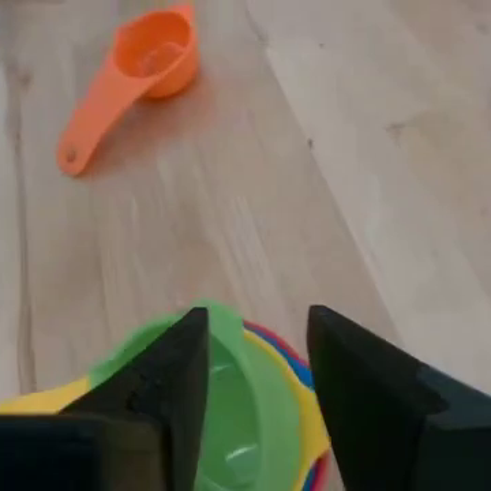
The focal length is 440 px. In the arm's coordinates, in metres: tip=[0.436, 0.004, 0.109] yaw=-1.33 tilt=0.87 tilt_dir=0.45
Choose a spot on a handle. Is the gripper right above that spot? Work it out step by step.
Handle: at (116, 89)
Going straight down, the gripper lands at: (293, 401)
Gap right in the picture: about -0.097 m
Gap up in the picture: about 0.192 m
Picture right, in the arm's axes = (cos(yaw), sin(yaw)) = (cos(-1.33), sin(-1.33)) = (0.238, -0.971)
Picture up, in the arm's axes = (-sin(yaw), cos(yaw)) = (0.971, 0.238)
Move = gap right * picture right + gap up * picture up = -0.097 * (0.238, -0.971) + 0.192 * (0.971, 0.238) = (0.163, 0.140) m
Goal = tip + move = (0.436, 0.004) + (0.163, 0.140) = (0.599, 0.144) m
Length of the move = sqrt(0.163^2 + 0.140^2) = 0.215 m
Lined up (within 0.02 m)? 0.215 >= 0.02, so no
